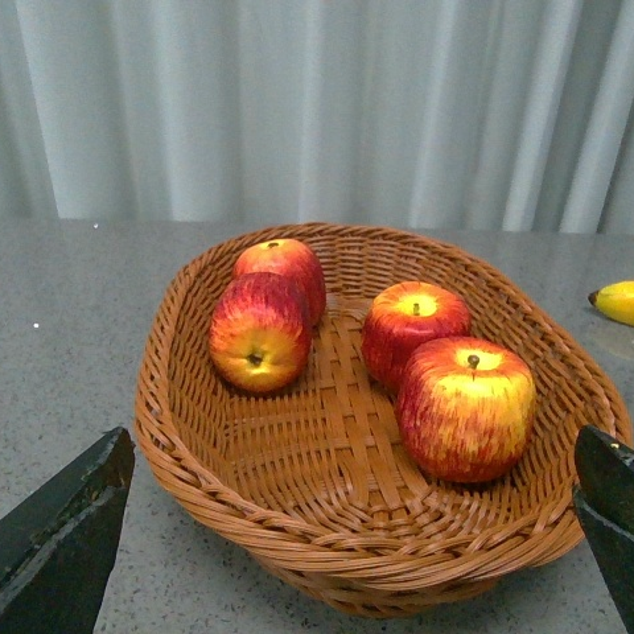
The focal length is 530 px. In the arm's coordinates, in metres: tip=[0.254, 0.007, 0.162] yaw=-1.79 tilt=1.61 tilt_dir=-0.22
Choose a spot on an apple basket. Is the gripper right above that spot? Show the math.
Apple basket: at (271, 527)
Where the gripper would land: below the picture
Offset right in the picture ≈ -0.017 m
Offset up in the picture ≈ 0.052 m
Picture right, in the arm's axes = (cos(yaw), sin(yaw)) = (cos(-1.79), sin(-1.79)) = (-0.217, -0.976)
Picture up, in the arm's axes = (-sin(yaw), cos(yaw)) = (0.976, -0.217)
Move = offset right × picture right + offset up × picture up = -0.017 × (-0.217, -0.976) + 0.052 × (0.976, -0.217) = (0.054, 0.005) m
New position = tip + move = (0.254, 0.007) + (0.054, 0.005) = (0.308, 0.012) m
Length of the move = √(0.054² + 0.005²) = 0.054 m
Lined up (within 0.02 m)? 0.054 ≥ 0.02, so no
